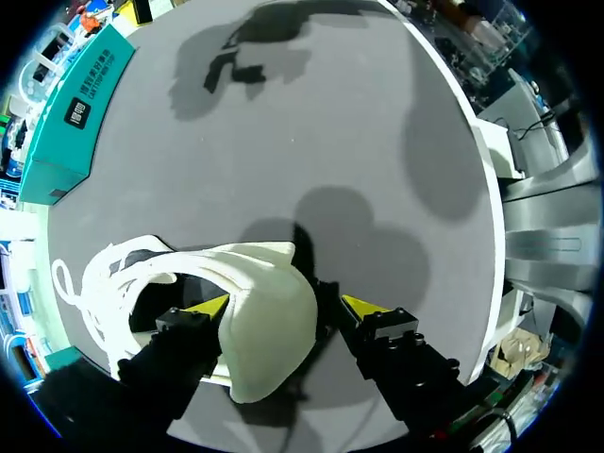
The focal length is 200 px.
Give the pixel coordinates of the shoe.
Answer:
[269,322]

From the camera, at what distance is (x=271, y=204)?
0.180 metres

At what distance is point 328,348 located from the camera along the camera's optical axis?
0.170m

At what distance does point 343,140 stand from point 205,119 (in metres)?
0.156

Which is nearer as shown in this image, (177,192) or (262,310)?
(262,310)

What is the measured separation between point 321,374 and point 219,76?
37.4 centimetres

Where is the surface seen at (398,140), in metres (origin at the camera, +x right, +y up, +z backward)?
(0.110, 0.091, -0.178)

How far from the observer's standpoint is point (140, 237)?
18.0 centimetres

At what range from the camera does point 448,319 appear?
164 mm

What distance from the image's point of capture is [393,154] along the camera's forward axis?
178mm

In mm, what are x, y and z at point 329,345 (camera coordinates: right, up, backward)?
(34, -118, -170)

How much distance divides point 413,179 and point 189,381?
227mm

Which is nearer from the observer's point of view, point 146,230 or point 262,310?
point 262,310

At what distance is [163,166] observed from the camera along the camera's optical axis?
0.189 m

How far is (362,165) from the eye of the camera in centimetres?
17.8

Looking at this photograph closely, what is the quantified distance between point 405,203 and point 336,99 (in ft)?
0.433

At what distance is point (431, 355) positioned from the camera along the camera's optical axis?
4.6 cm
